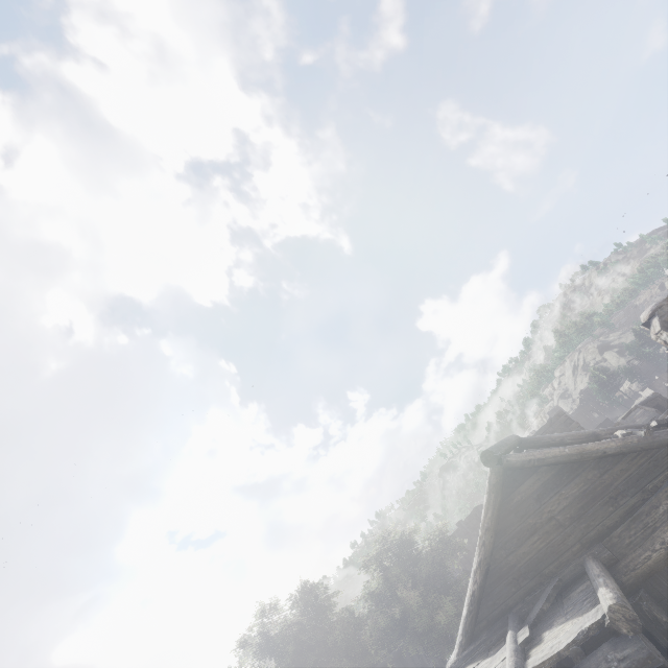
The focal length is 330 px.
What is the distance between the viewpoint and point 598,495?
770cm

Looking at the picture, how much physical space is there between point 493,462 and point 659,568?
3420 millimetres

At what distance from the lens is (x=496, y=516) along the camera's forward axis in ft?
28.0

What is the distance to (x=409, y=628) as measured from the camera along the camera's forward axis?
72.4 ft

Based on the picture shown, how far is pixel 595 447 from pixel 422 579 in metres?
21.4

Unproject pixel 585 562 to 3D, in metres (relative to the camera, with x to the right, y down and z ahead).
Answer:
(5.50, 5.00, 7.32)

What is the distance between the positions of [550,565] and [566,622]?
1.53 meters

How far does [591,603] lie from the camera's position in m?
6.33

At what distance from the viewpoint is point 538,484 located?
832 cm

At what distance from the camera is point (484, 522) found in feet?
28.2

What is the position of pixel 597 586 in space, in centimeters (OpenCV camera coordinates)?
(491, 470, 623)

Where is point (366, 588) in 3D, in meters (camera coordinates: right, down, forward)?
(2.58, 19.97, 26.25)

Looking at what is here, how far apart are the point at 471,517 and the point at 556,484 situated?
6439 centimetres

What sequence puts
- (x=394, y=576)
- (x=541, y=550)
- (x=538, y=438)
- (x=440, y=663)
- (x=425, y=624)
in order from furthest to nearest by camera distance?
(x=440, y=663) > (x=394, y=576) > (x=425, y=624) > (x=538, y=438) > (x=541, y=550)

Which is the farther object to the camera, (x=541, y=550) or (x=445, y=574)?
(x=445, y=574)

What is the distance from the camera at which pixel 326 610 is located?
95.0 ft

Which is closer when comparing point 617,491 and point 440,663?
point 617,491

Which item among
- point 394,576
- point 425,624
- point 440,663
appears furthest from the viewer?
point 440,663

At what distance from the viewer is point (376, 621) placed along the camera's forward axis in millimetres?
22766

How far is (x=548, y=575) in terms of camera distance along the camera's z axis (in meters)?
7.83

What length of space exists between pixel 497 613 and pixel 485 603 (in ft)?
0.92

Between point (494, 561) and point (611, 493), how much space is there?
320cm
